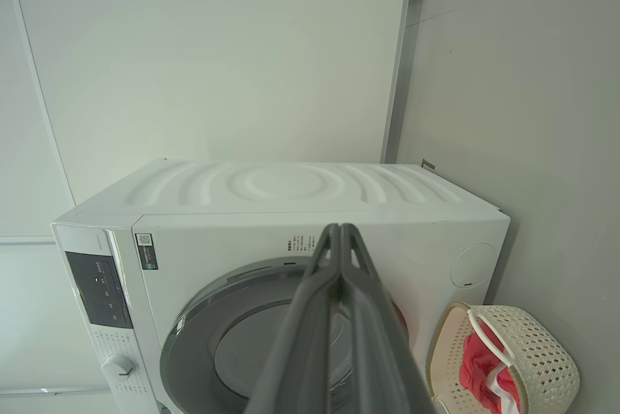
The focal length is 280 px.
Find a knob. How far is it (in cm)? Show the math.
Position in the image: (117, 368)
Opposite edges: (106, 358), (127, 377)
Size in pixels = sqrt((127 - 106)^2 + (377 - 358)^2) = 28 px
Real size ≈ 6.0 cm
Distance from the camera = focal length * real size / size in pixels = 280 * 6.0 / 28 = 60.0 cm
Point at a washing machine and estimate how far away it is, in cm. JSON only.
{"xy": [186, 245], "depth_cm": 46.9}
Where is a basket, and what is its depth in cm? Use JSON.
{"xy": [538, 380], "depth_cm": 39.6}
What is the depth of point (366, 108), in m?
1.004
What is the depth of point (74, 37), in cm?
80.2
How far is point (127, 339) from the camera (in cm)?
57.1
